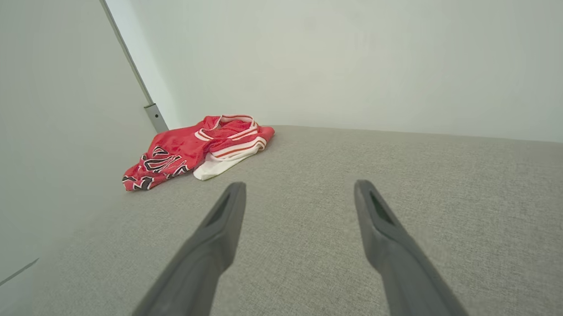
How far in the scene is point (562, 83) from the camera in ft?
1.26

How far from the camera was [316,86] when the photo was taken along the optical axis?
693 mm

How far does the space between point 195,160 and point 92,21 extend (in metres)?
0.80

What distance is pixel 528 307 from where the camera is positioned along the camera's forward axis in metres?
0.14

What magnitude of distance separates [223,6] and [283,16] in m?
0.20

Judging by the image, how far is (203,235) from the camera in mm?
83

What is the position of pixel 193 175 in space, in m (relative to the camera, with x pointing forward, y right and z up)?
(0.485, -0.151, -0.031)

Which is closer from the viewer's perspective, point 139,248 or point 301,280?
point 301,280

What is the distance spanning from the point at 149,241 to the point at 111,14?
100.7cm

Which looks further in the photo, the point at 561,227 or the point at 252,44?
the point at 252,44

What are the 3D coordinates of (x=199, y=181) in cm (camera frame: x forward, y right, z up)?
(45.5, -13.2, -3.9)

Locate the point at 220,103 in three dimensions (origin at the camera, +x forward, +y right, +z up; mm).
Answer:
(957, -202, 182)

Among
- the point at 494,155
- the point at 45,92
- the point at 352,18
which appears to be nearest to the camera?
the point at 494,155

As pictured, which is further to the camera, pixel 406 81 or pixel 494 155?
pixel 406 81

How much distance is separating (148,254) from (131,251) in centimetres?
3.6

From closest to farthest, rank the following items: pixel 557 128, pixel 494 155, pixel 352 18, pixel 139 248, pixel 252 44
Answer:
pixel 494 155 → pixel 139 248 → pixel 557 128 → pixel 352 18 → pixel 252 44

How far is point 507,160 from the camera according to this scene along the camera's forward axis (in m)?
0.28

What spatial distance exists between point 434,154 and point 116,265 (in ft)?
1.37

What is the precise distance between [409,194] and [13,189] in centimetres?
110.2

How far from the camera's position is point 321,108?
2.338 feet

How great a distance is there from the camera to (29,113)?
2.858 ft

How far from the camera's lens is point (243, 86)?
852mm

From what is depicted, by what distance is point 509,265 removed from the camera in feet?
0.55
